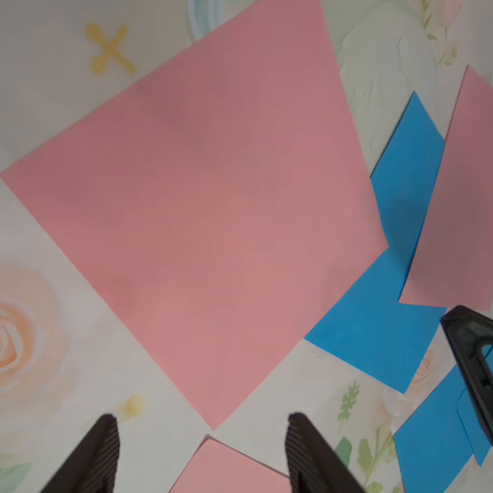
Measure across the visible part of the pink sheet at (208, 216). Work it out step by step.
True span: about 17.7 cm
Edge pixels: (106, 302), (346, 103)
Apparent span = sqrt((346 - 106)^2 + (302 - 103)^2) = 312 px
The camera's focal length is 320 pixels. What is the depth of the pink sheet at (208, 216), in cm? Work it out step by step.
Distance = focal length * true span / apparent span = 320 * 17.7 / 312 = 18.2 cm
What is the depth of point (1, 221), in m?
0.130
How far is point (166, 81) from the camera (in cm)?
14.6
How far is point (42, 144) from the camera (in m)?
0.131
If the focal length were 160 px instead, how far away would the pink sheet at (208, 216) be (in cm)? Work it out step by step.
Distance = focal length * true span / apparent span = 160 * 17.7 / 312 = 9.1 cm
